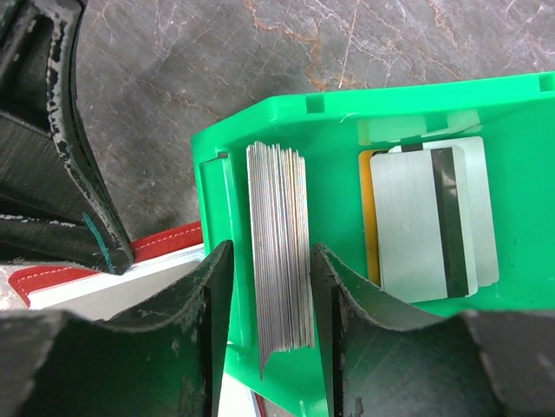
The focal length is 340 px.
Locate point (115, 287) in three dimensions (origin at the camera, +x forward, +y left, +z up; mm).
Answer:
(178, 84, -41)

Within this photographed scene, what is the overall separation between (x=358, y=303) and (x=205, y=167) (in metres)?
0.104

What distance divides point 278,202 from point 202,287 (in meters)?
0.054

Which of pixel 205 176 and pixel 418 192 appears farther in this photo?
pixel 418 192

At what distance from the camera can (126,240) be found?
165 mm

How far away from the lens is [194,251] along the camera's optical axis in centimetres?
17.7

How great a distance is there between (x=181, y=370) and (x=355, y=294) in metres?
0.046

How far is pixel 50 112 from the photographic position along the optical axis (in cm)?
10.3

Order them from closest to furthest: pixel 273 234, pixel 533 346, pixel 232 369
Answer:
pixel 533 346 → pixel 273 234 → pixel 232 369

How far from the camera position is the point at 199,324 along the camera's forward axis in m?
0.085

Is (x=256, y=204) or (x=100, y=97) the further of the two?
(x=100, y=97)

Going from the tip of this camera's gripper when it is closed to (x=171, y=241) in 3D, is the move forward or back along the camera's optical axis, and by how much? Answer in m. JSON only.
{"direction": "forward", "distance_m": 0.025}

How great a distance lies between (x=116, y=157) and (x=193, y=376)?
0.160 m

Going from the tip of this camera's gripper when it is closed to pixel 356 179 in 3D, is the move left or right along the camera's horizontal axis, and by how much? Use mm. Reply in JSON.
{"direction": "right", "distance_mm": 51}

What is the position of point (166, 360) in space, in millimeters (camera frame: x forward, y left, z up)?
(60, 19, -27)

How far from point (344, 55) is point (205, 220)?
131 millimetres

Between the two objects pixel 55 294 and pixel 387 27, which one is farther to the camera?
pixel 387 27

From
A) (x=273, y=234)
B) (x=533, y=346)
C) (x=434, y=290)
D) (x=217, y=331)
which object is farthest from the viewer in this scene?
(x=434, y=290)

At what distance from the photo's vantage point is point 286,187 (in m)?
0.138

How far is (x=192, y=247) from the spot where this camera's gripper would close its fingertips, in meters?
0.050

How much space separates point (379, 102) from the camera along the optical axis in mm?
114

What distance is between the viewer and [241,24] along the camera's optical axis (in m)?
0.202

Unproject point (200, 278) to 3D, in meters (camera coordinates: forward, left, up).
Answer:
(0.102, 0.023, -0.021)

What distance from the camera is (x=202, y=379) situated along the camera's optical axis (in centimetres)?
8.8

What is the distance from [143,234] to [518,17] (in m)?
0.263

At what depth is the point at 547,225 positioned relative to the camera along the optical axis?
0.169 m

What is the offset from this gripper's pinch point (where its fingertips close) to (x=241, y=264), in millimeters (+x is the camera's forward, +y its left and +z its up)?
(-6, 12, -5)
